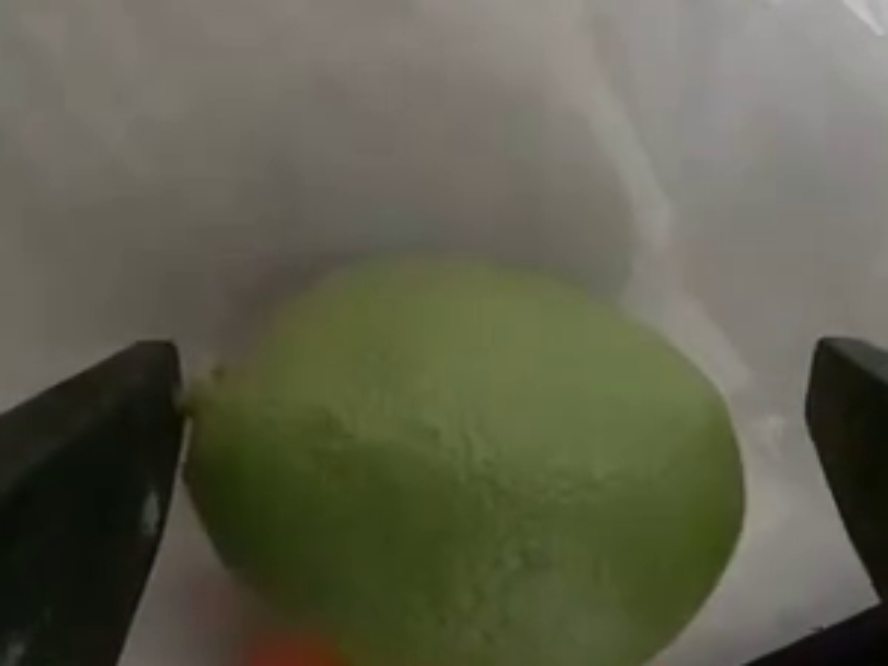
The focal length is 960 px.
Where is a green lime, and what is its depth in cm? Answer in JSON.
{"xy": [466, 469], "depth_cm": 8.4}
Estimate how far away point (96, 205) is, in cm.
9.9
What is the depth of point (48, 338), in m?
0.110
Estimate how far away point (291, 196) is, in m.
0.101
